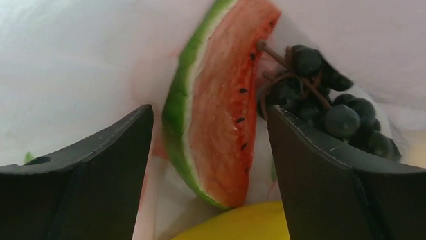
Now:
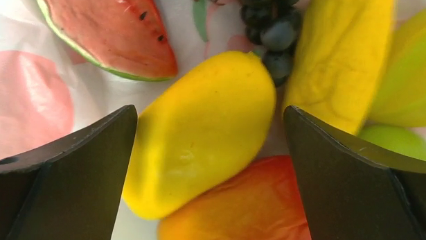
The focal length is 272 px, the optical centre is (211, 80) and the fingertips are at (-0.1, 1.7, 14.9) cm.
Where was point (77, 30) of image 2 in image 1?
[200, 150]
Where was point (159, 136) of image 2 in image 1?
out of view
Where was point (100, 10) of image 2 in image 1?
[218, 133]
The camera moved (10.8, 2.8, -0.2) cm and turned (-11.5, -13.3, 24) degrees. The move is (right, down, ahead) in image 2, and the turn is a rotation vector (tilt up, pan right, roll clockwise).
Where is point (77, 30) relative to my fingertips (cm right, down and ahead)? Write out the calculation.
In image 1: (200, 150)
Lens distortion: small
Without the rotation = (200, 150) rotated by (11.5, 13.3, -24) degrees = (280, 82)
Parallax in x = 280 − 77 = 203 px
Pixels from centre = 280 − 211 = 69 px
Depth = (focal length × move right − pixels from centre × move ahead) ÷ parallax = (272 × 10.8 − 69 × (-0.2)) ÷ 203 = (2937.6 − (-13.8)) ÷ 203 = 2951.4 ÷ 203 = 14.5 cm
Right of the camera = (x − centre x) × depth ÷ focal length = (77 − 211) × 14.5 ÷ 272 = -7.1 cm
Down from the camera = (y − centre y) × depth ÷ focal length = (30 − 80) × 14.5 ÷ 272 = -2.7 cm
Offset = (right, down, depth) − fingertips = (-7.1, -2.7, 14.5) − (-0.1, 1.7, 14.9) = (-7.0, -4.4, -0.4) cm
Between the fingers? no
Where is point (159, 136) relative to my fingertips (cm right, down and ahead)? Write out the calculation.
In image 1: out of view, so can't triangulate
Depth ≈ 13.4 cm
Right of the camera = (x − centre x) × depth ÷ focal length = (159 − 211) × 13.4 ÷ 272 = -2.6 cm
Down from the camera = (y − centre y) × depth ÷ focal length = (136 − 80) × 13.4 ÷ 272 = 2.8 cm
Offset = (right, down, depth) − fingertips = (-2.6, 2.8, 13.4) − (-0.1, 1.7, 14.9) = (-2.5, 1.1, -1.5) cm
Between the fingers? maybe
